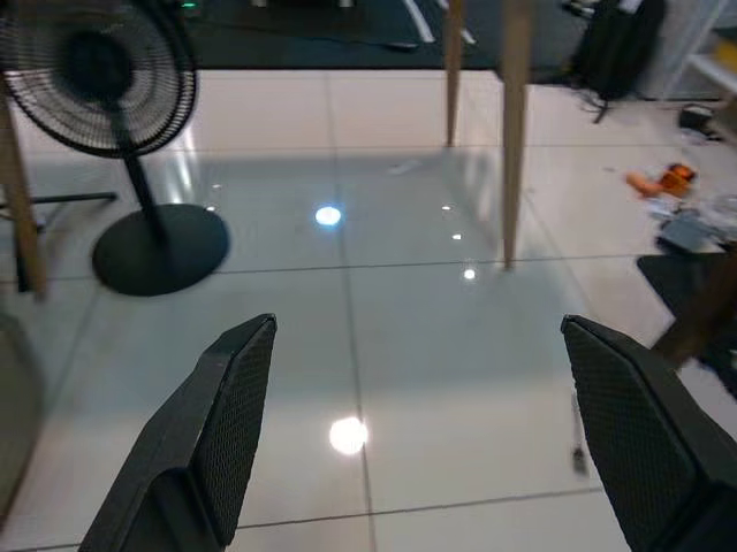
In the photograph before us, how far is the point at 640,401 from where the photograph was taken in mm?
79

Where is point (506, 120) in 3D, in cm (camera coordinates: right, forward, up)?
(26.5, 90.5, 29.4)

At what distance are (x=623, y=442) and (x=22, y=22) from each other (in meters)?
0.974

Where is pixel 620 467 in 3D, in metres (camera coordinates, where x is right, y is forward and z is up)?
(0.046, 0.085, -0.036)

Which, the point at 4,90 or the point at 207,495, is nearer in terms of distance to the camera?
the point at 207,495

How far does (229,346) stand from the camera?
0.301ft

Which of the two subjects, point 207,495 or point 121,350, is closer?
point 207,495

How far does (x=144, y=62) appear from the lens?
31.94 inches

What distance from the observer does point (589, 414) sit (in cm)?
10.0

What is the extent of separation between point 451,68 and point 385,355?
835mm

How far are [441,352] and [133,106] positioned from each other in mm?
739

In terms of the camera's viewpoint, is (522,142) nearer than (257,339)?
No

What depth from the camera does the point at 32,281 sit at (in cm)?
95.9

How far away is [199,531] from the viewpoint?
0.243 feet

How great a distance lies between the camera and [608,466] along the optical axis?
0.292 ft

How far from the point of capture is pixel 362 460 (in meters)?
0.776

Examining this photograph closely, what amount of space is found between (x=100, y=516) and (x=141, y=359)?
925 mm

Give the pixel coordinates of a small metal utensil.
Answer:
(578,444)
